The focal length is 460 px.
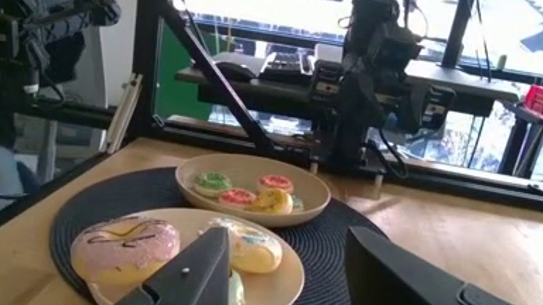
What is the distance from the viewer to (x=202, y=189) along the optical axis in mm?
565

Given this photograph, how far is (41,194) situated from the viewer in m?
0.514

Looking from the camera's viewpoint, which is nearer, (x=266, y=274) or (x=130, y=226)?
(x=130, y=226)

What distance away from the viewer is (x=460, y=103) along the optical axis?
3.657 feet

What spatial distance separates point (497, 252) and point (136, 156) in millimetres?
519

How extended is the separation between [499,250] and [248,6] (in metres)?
3.123

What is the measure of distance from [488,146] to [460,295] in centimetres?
326.4

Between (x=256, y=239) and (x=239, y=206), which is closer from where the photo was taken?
(x=256, y=239)

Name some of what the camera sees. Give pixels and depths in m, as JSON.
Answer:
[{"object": "pink donut", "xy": [126, 247], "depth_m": 0.333}]

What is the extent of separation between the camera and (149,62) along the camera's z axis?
2.515 ft

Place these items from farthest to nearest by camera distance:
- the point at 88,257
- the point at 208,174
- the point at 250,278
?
the point at 208,174
the point at 250,278
the point at 88,257

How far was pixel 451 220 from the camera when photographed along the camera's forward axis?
663 millimetres

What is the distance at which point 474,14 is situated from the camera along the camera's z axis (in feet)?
5.297

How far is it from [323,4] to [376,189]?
2857 millimetres

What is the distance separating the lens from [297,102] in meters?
1.078

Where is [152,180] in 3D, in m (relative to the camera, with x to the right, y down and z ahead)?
(-0.159, 0.037, 0.603)

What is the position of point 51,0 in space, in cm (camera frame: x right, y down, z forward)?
(-40.4, -27.9, 83.0)

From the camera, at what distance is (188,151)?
75.2 centimetres
